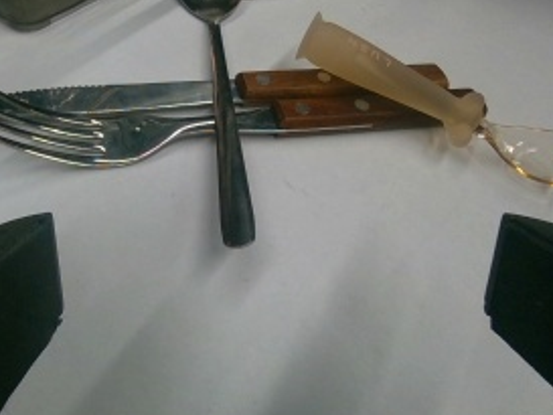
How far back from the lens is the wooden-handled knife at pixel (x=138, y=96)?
16.6 cm.

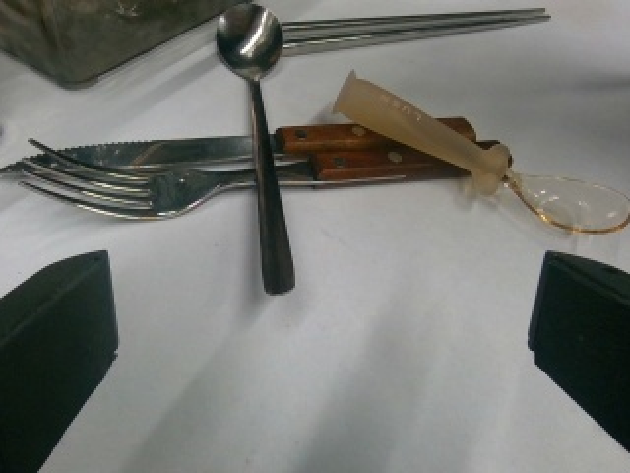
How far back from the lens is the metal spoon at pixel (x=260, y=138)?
18.0 cm.

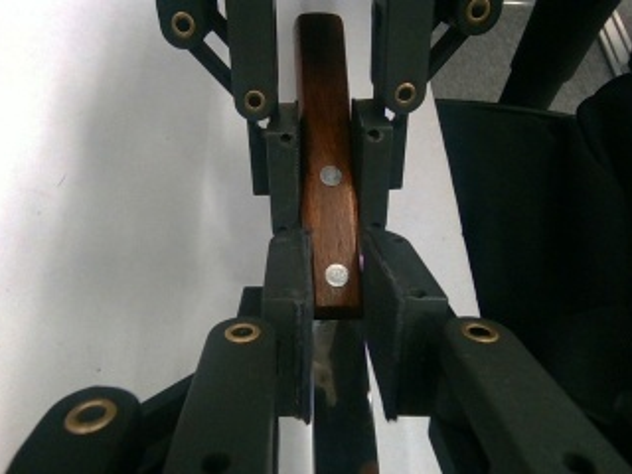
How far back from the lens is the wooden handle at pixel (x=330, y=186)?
9.8 cm.

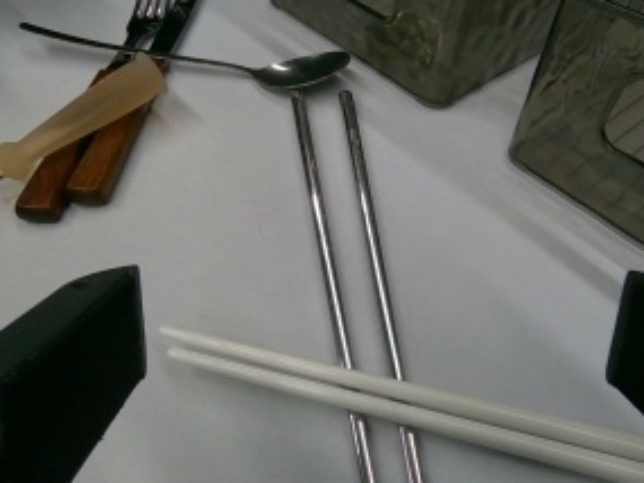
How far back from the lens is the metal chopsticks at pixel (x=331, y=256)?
18.7 cm.

